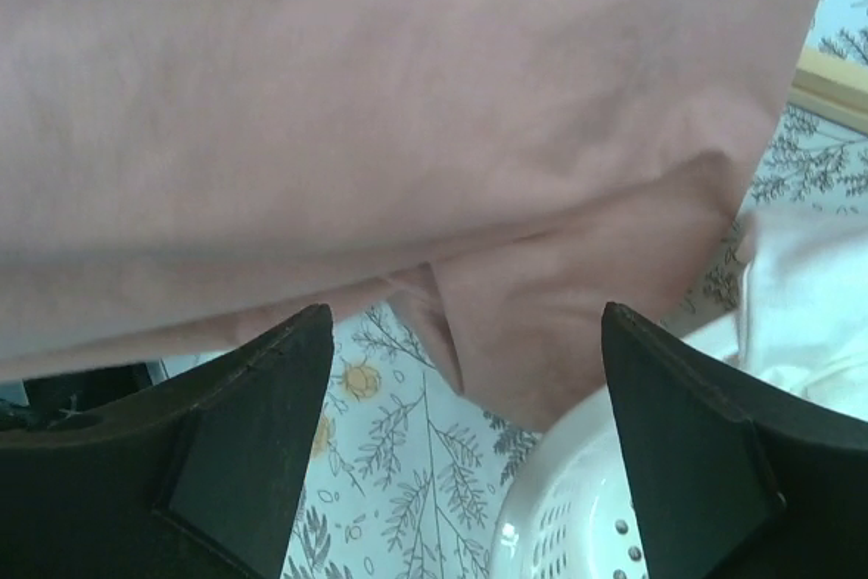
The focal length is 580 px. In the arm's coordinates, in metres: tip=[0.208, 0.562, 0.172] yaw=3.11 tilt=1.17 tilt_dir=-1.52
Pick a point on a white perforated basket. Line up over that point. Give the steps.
White perforated basket: pixel (568, 532)
Spot straight below the gripper: (532, 363)
Gap right in the picture ≈ 0.015 m
Gap up in the picture ≈ -0.075 m
Picture right, in the arm's axes = (cos(yaw), sin(yaw)) = (cos(3.11), sin(3.11)) = (-1.000, 0.032)
Picture up, in the arm's axes = (-sin(yaw), cos(yaw)) = (-0.032, -1.000)
Move = gap right × picture right + gap up × picture up = 0.015 × (-1.000, 0.032) + (-0.075) × (-0.032, -1.000) = (-0.013, 0.075) m
New position = tip + move = (0.208, 0.562) + (-0.013, 0.075) = (0.195, 0.637) m
Distance to move = √((-0.013)² + 0.075²) = 0.076 m
Lined up already (within 0.02 m)? 0.076 ≥ 0.02, so no
